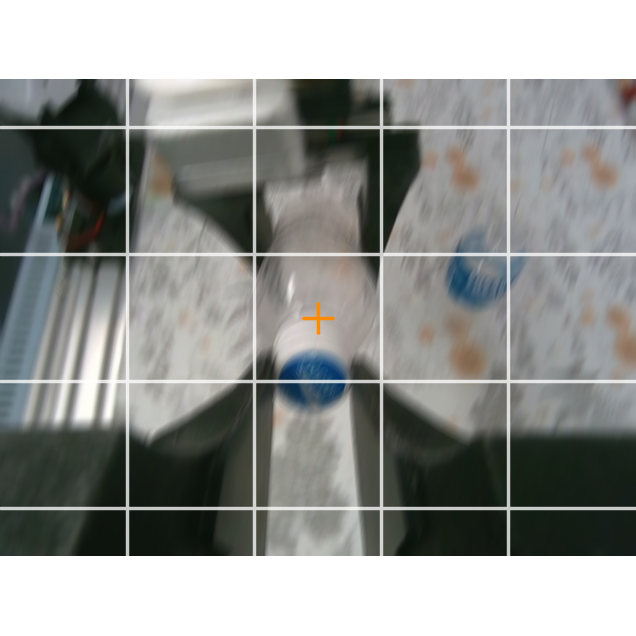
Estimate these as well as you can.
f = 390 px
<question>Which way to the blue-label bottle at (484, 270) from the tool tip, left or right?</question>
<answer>Right</answer>
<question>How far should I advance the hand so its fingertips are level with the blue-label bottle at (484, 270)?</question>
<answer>Roughly 6.6 inches</answer>
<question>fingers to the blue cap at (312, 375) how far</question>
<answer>Roughly 0.4 inches</answer>
